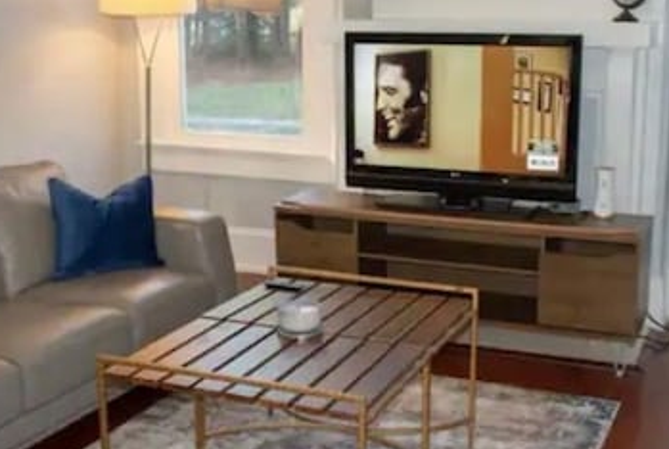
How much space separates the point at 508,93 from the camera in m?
4.53

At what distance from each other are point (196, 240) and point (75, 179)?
171 cm

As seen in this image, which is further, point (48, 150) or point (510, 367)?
point (48, 150)

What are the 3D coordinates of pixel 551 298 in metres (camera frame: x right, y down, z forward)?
(0.85, 0.29, 4.41)

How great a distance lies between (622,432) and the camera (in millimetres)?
3796

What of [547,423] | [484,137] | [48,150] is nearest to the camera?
[547,423]

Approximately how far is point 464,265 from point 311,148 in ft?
4.36

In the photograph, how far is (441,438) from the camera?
3.70 m

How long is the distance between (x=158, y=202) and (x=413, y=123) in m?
1.92

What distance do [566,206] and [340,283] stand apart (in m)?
1.28

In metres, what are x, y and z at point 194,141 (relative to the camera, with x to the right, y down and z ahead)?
(-0.75, -0.44, 5.91)

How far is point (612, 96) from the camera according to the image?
15.3 ft

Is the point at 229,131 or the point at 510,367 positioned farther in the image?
the point at 229,131

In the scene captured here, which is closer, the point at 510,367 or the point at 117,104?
the point at 510,367

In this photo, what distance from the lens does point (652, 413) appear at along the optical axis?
3.96 meters

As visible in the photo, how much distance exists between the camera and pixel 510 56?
450 centimetres

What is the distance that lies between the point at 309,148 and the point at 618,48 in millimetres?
1680

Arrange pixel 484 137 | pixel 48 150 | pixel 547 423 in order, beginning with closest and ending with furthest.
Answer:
1. pixel 547 423
2. pixel 484 137
3. pixel 48 150

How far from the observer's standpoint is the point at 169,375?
2.88 metres

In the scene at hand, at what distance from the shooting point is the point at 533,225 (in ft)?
14.3

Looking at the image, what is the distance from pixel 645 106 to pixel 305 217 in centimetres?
149

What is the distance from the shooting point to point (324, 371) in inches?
114

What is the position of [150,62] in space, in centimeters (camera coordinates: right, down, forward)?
(-97, -85, 585)
